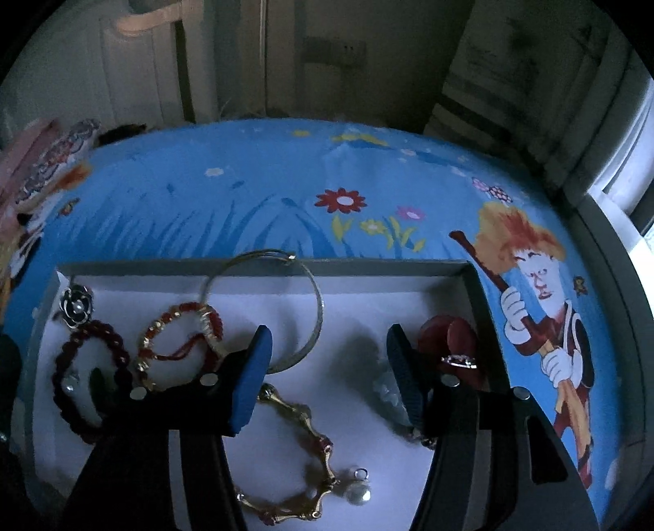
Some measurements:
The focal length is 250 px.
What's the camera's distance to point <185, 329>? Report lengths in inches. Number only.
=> 4.8
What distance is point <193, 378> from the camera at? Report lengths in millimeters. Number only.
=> 110
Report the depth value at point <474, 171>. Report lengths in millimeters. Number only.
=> 272
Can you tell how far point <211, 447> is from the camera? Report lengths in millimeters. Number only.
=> 48
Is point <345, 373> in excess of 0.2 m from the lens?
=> No.
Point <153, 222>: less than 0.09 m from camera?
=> No.
